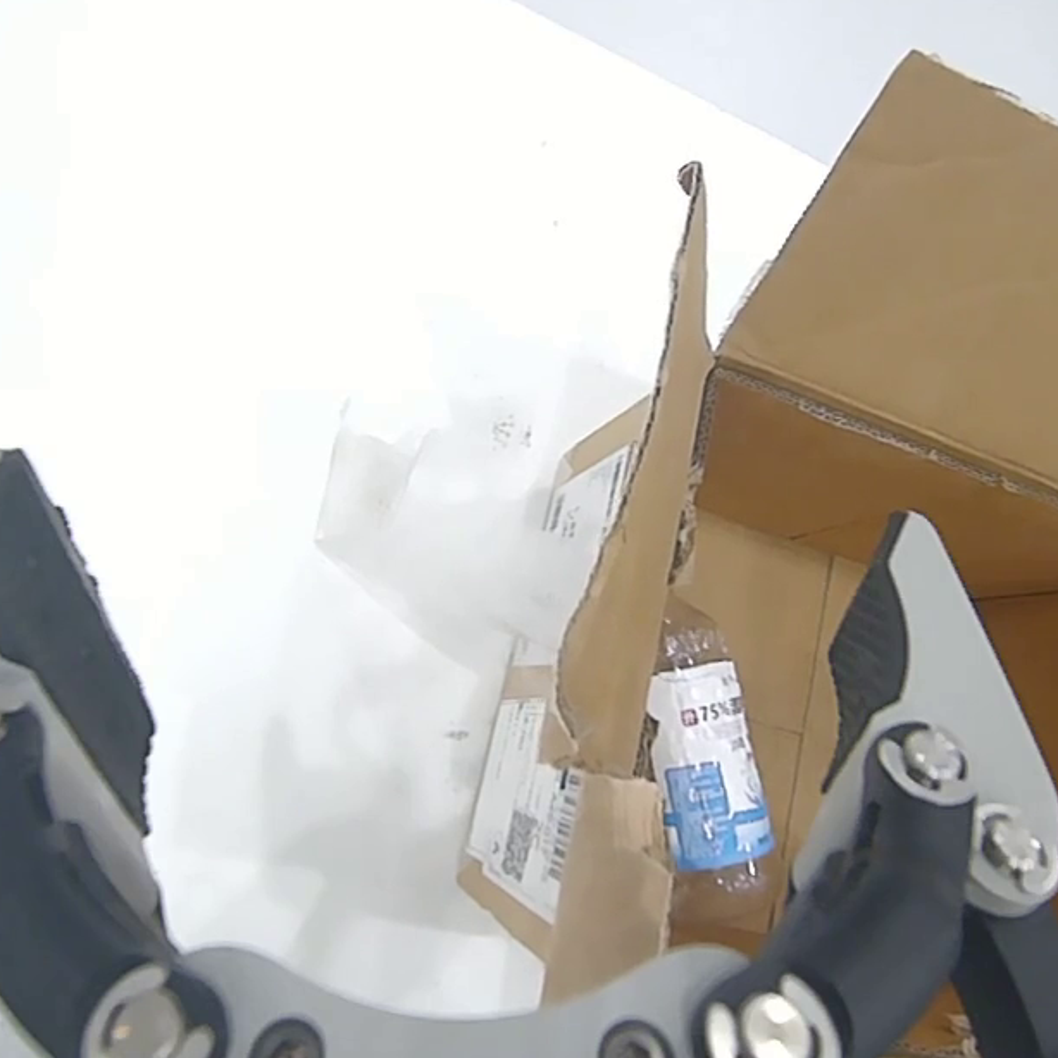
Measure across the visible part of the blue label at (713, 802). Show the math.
Real size ~ 4.9 cm
Endpoints: (705, 762), (726, 866)
Size in pixels = sqrt((726 - 705)**2 + (866 - 762)**2) = 106 px
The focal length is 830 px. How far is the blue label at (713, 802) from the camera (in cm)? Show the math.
Depth = focal length * real size / size in pixels = 830 * 4.9 / 106 = 38.4 cm
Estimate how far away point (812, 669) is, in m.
0.480
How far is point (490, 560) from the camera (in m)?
0.447
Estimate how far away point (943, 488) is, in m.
0.369
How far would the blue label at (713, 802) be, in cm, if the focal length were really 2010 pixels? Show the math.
Depth = focal length * real size / size in pixels = 2010 * 4.9 / 106 = 92.9 cm
